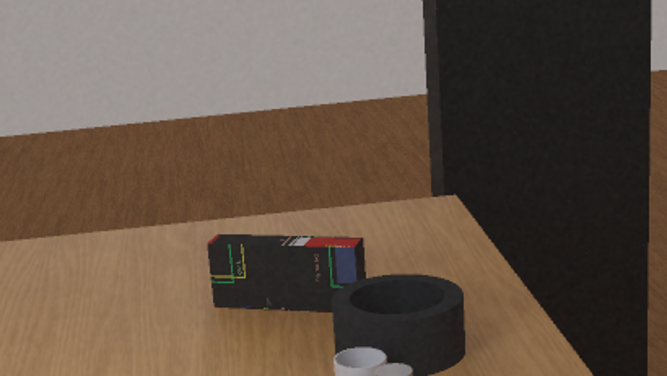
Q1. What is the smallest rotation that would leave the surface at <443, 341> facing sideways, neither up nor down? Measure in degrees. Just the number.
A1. 0

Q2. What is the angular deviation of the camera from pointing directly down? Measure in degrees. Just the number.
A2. 74

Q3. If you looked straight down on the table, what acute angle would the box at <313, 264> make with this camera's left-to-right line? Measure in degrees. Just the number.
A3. 17

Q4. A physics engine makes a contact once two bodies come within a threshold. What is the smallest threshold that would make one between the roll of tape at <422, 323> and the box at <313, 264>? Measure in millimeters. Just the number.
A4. 41

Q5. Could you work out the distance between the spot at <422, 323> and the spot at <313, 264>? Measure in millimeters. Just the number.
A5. 171

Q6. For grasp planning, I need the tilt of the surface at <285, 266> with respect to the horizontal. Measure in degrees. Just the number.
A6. 90

